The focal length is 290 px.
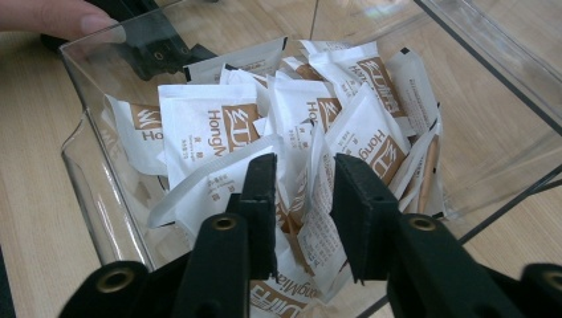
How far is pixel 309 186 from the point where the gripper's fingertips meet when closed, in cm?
0.5

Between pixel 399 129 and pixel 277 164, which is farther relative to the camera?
pixel 399 129

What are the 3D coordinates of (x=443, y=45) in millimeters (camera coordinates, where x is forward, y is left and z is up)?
(260, -148, 103)

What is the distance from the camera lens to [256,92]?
0.157 meters

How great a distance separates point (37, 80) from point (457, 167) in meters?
0.332

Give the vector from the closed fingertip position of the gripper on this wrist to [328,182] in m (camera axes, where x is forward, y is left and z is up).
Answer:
(0.012, -0.012, -0.004)

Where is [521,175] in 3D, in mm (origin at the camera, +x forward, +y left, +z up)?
(213, -179, -13)

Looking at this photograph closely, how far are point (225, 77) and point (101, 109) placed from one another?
65mm

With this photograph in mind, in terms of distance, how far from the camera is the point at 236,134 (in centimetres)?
14.4

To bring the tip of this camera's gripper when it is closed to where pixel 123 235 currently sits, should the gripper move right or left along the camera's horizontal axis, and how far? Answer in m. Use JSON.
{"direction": "left", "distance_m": 0.064}

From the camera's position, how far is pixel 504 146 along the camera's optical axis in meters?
0.222

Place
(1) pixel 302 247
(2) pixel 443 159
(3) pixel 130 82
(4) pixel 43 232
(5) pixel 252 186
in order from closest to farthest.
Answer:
(5) pixel 252 186 < (1) pixel 302 247 < (3) pixel 130 82 < (4) pixel 43 232 < (2) pixel 443 159

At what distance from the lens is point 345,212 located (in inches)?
3.49

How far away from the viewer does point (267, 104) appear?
0.498 ft

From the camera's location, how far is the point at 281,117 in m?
0.146

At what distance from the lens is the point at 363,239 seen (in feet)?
0.249

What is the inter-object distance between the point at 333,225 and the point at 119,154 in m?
0.096

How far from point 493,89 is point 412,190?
0.180 meters

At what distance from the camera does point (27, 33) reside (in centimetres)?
24.5

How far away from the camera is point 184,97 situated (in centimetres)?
14.4

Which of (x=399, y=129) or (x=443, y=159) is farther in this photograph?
(x=443, y=159)

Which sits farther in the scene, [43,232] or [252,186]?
[43,232]

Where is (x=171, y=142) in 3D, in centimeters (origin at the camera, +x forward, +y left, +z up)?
(13.8, 5.2, 0.8)

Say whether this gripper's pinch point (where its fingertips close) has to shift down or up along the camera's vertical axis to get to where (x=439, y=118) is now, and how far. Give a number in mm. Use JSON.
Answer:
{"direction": "up", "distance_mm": 27}

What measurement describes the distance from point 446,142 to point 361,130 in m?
0.111

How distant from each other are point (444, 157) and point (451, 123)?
0.031 meters

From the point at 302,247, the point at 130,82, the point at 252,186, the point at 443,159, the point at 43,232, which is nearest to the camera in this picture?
the point at 252,186
